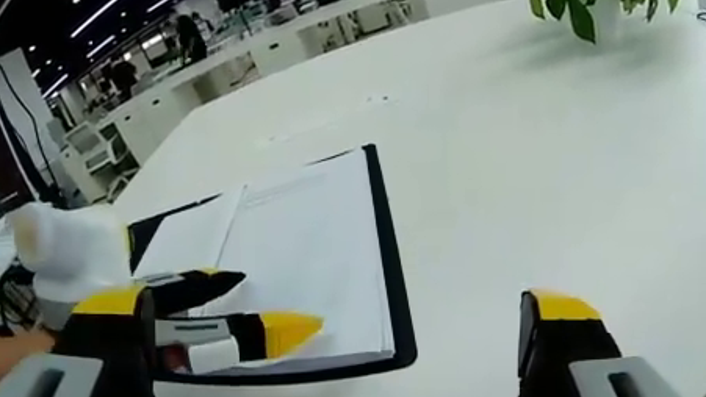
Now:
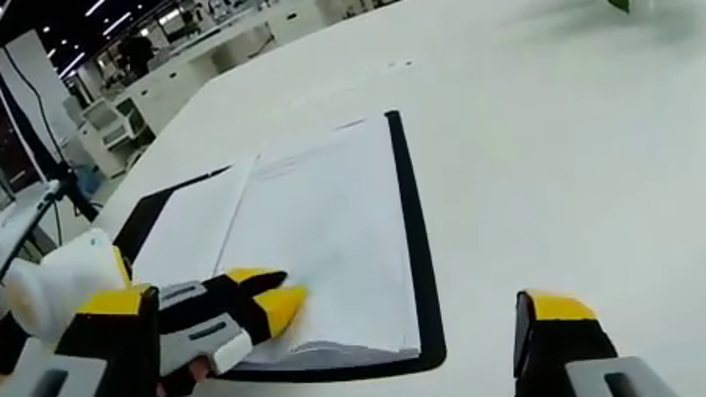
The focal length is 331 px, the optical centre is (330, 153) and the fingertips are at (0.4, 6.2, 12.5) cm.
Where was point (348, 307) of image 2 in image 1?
[330, 318]
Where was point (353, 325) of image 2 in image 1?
[334, 333]
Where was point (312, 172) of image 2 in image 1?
[296, 201]
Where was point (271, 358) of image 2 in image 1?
[257, 364]
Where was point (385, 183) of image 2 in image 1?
[362, 211]
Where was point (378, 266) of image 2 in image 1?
[356, 282]
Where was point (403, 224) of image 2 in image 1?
[377, 244]
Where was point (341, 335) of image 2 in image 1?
[323, 341]
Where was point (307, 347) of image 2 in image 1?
[292, 353]
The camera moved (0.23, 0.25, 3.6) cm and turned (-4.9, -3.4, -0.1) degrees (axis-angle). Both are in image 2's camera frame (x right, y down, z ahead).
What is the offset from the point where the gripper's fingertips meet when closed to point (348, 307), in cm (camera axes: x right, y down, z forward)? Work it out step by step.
In image 1: (330, 318)
Lens distortion: too large to triangulate
Depth by eye ≈ 21.1 cm
Right of the camera ≈ 1.2 cm
Down from the camera ≈ 10.6 cm
Offset = (right, down, depth) - fingertips = (1.2, 10.6, 21.1) - (0.4, 6.2, 12.5) = (0.8, 4.4, 8.6) cm
Would closing now pinch that exact spot? no
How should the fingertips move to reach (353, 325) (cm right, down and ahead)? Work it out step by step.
In image 1: (334, 333)
Lens distortion: too large to triangulate
Depth by eye ≈ 19.7 cm
Right of the camera ≈ 1.5 cm
Down from the camera ≈ 11.4 cm
Offset = (right, down, depth) - fingertips = (1.5, 11.4, 19.7) - (0.4, 6.2, 12.5) = (1.1, 5.2, 7.2) cm
Would closing now pinch that exact spot? no
